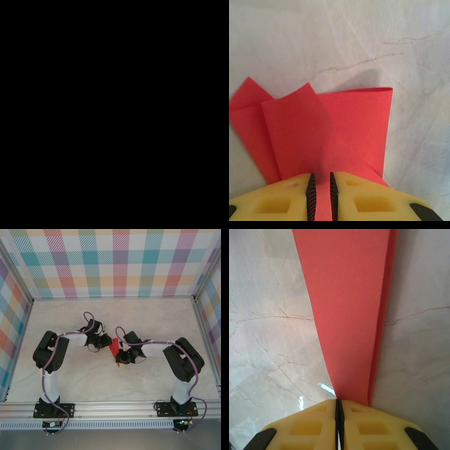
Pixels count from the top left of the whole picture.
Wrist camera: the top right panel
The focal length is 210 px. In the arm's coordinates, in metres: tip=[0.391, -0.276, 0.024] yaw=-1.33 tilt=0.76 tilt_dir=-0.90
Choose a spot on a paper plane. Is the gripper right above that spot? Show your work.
Paper plane: at (312, 128)
Where the gripper would land: (317, 179)
Offset right in the image ≈ -0.002 m
Offset up in the image ≈ 0.025 m
Image right, in the arm's axes = (cos(yaw), sin(yaw)) = (cos(-1.33), sin(-1.33)) = (0.238, -0.971)
Image up, in the arm's axes = (-sin(yaw), cos(yaw)) = (0.971, 0.238)
Move = offset right · image right + offset up · image up = -0.002 · (0.238, -0.971) + 0.025 · (0.971, 0.238) = (0.024, 0.008) m
Goal = tip + move = (0.391, -0.276) + (0.024, 0.008) = (0.415, -0.268) m
Distance to move = √(0.024² + 0.008²) = 0.025 m
Lined up (within 0.02 m)? 0.025 ≥ 0.02, so no
